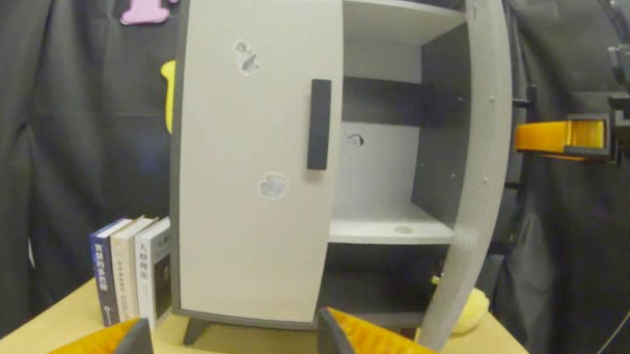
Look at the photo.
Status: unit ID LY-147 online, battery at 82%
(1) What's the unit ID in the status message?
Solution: LY-147
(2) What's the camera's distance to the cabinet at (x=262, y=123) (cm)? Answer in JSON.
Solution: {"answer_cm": 51.8}
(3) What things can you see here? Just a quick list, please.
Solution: Cabinet, books, orange gripper fingers, black curtain, table
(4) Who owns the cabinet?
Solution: Can't tell from the photo
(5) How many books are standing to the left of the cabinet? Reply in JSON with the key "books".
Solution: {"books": 3}
